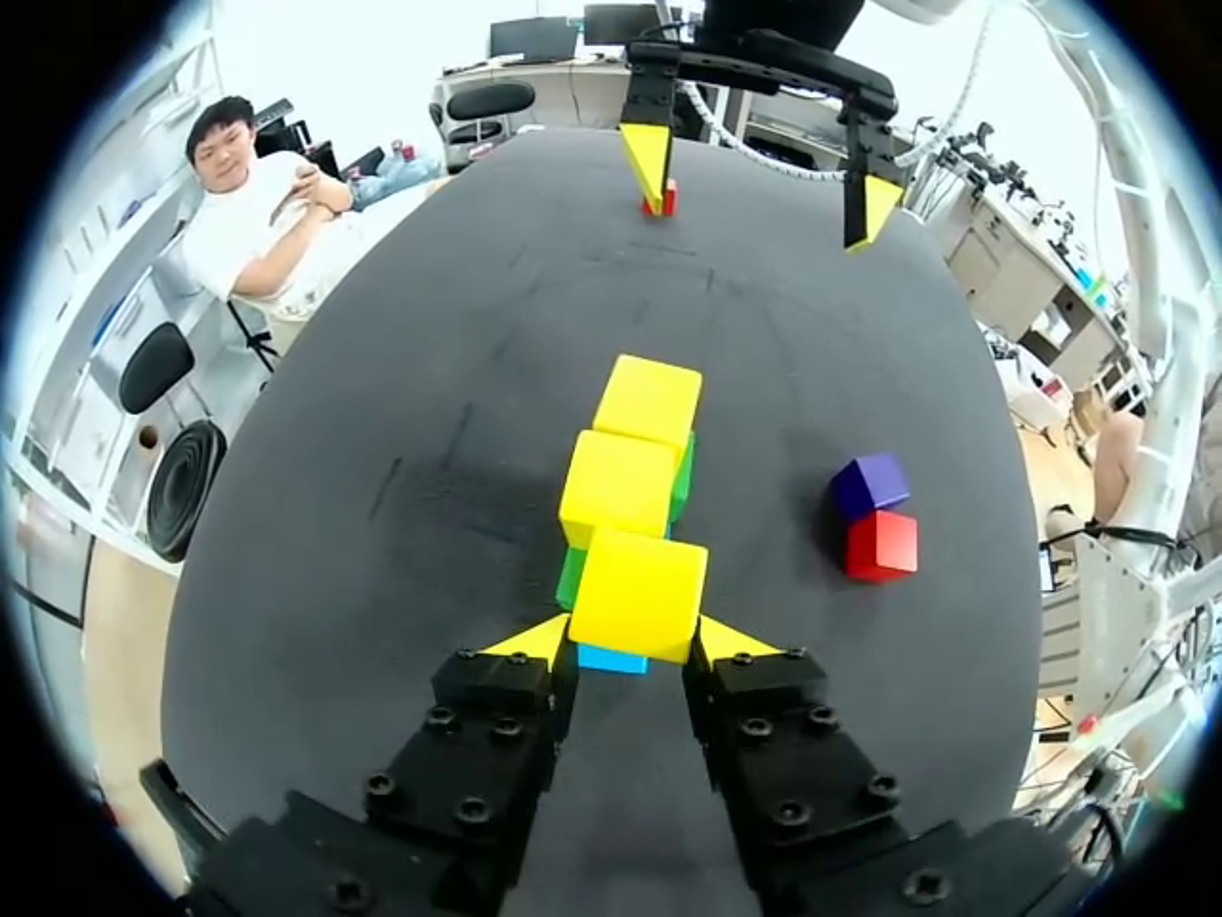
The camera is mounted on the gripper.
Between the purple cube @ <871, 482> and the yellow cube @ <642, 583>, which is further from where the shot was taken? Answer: purple cube
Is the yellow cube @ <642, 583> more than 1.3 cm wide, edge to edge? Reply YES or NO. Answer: YES
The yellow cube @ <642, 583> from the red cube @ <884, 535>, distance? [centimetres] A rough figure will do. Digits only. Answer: 15
